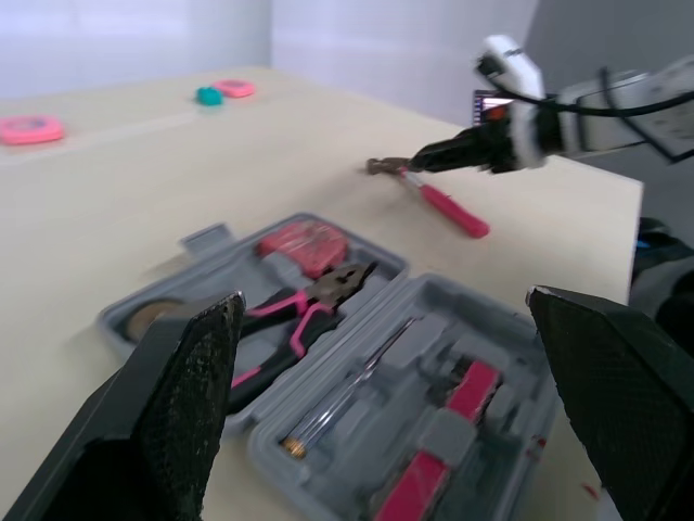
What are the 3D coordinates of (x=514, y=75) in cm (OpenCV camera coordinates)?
(13.0, -14.6, 33.8)

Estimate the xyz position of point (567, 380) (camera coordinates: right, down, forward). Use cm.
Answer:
(4.5, 2.5, 8.7)

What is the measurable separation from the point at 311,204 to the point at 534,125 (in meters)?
0.212

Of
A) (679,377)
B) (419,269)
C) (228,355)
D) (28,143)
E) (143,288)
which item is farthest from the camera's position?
(28,143)

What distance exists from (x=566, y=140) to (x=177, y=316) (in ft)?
1.162

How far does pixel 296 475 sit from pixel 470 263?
0.820 feet

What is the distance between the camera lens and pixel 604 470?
0.244ft

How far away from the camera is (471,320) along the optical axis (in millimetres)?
293

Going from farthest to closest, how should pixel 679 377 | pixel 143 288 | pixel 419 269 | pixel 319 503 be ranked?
pixel 419 269 → pixel 143 288 → pixel 319 503 → pixel 679 377

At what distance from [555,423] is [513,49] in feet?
0.929

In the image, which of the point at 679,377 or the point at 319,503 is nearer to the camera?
the point at 679,377

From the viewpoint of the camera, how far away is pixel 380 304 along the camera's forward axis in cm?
28.4

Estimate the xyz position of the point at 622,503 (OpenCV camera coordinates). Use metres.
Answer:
(0.045, 0.040, 0.070)

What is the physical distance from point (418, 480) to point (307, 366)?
8.0cm

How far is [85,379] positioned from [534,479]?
0.781 ft

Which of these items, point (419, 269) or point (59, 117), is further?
point (59, 117)

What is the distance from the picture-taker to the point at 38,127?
1.606 feet

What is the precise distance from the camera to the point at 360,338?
0.842 feet

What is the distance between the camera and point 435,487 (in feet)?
0.614

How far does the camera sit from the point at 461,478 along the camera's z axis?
0.200 meters

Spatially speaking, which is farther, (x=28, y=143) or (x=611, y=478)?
(x=28, y=143)

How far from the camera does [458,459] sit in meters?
0.198

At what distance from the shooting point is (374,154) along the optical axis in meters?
0.560
